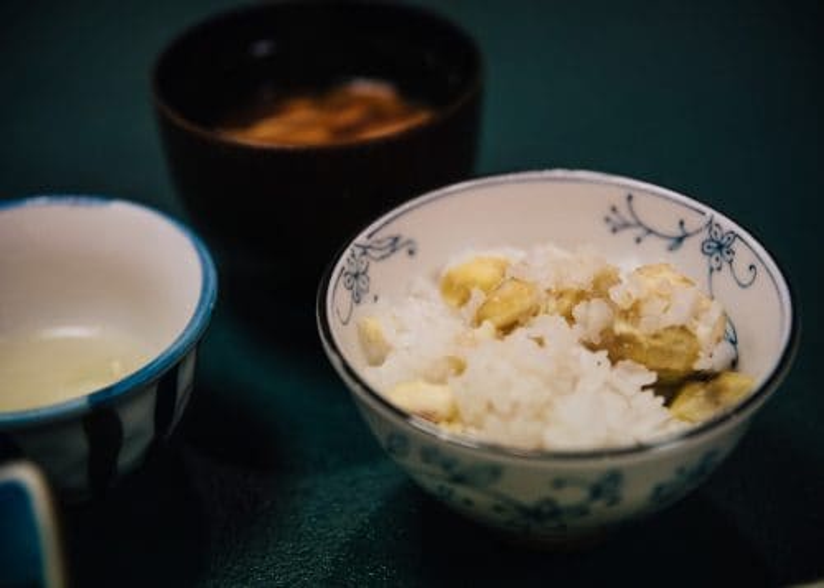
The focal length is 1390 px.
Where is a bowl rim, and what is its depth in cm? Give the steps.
Position in the image: (552, 455)
Edge pixels: (315, 310), (796, 346)
Apparent size = sqrt((796 - 315)**2 + (346 - 310)**2) = 482 px
True size ~ 11.2 cm
Depth = focal length * true size / apparent size = 1390 * 11.2 / 482 = 32.3 cm
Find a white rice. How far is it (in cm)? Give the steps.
Position in the image: (531, 361)
Edge pixels: (369, 315), (725, 361)
Apparent size = sqrt((725 - 369)**2 + (361 - 315)**2) = 359 px
True size ~ 8.7 cm
Depth = focal length * true size / apparent size = 1390 * 8.7 / 359 = 33.7 cm
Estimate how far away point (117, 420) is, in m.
0.350
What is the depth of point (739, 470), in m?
0.387
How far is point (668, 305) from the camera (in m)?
0.350
